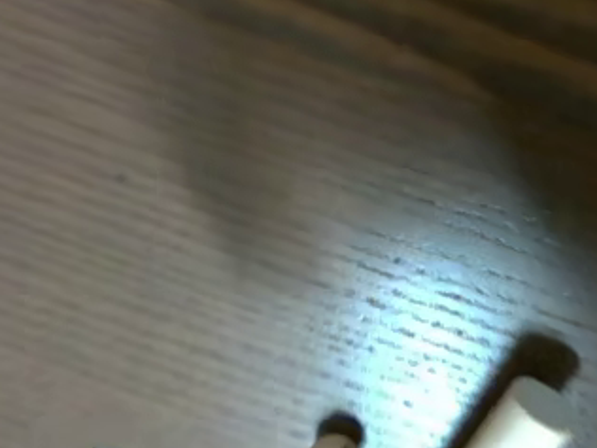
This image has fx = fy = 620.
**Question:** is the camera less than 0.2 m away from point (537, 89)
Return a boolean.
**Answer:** True

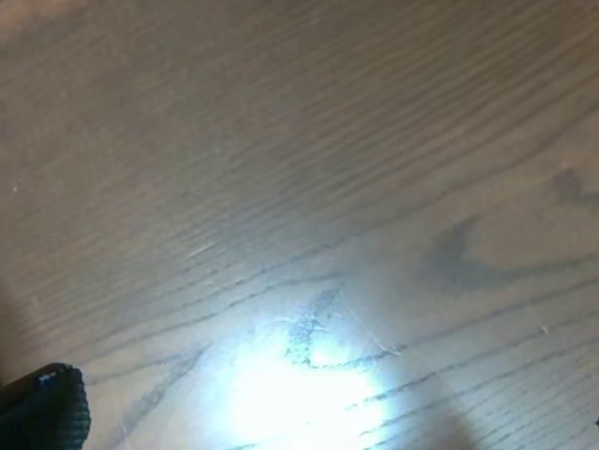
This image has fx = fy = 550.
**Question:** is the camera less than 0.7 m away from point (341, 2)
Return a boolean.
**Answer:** True

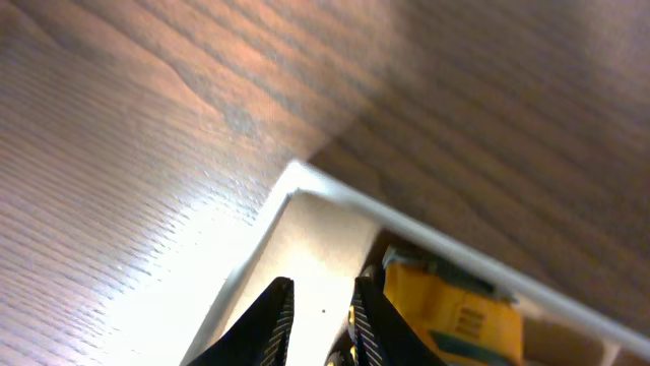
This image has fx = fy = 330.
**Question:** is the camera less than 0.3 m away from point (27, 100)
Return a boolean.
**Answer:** True

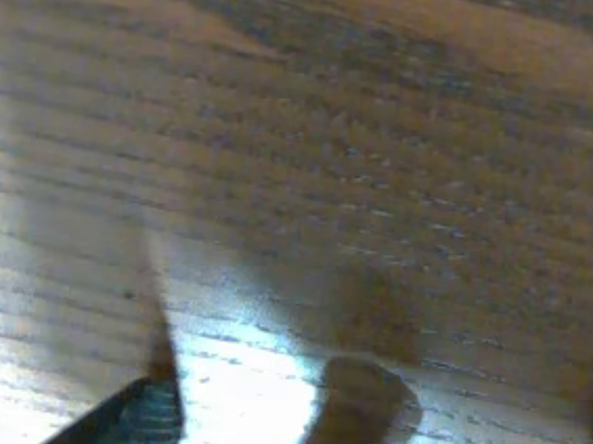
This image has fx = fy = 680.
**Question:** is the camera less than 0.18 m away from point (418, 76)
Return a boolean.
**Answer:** True

